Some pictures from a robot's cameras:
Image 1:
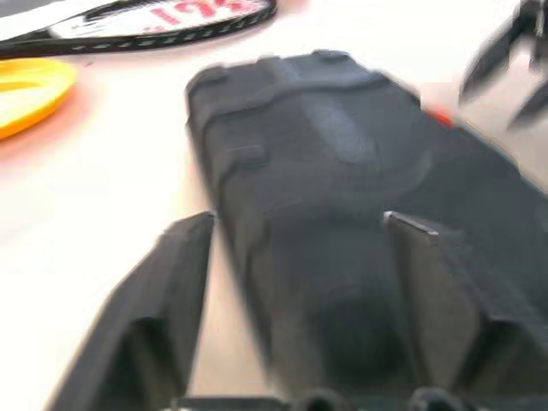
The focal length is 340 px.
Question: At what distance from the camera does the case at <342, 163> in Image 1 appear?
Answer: ~16.8 centimetres

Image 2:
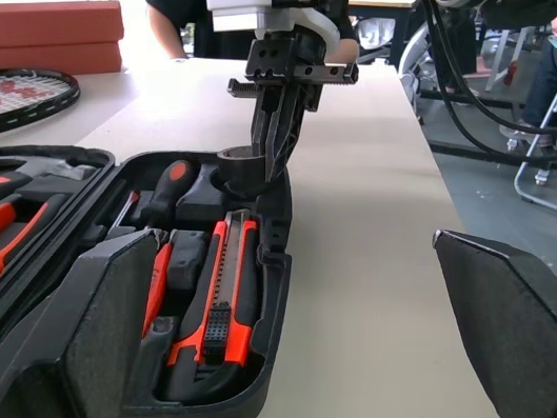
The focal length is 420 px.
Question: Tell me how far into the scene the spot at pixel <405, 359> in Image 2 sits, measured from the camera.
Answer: ~21.1 centimetres

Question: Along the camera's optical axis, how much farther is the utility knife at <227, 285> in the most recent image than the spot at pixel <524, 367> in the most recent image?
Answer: ~15.8 centimetres

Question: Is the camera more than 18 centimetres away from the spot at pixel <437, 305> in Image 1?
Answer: Nope

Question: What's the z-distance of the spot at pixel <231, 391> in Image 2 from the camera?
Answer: ~17.7 centimetres

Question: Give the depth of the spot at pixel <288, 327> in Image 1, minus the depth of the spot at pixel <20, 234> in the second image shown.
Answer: -12.7 centimetres

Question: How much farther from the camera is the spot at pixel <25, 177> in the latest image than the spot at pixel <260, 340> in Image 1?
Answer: 16.3 centimetres

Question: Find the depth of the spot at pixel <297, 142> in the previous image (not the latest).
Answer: ~18.4 centimetres

